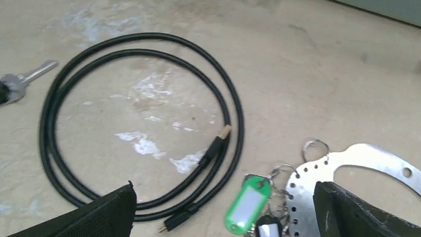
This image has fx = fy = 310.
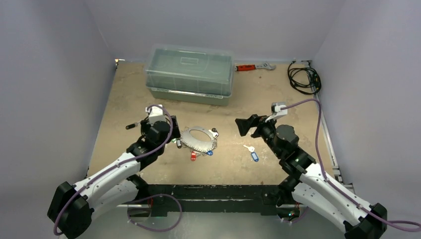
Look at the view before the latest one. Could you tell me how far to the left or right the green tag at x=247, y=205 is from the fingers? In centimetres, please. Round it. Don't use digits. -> Right one centimetre
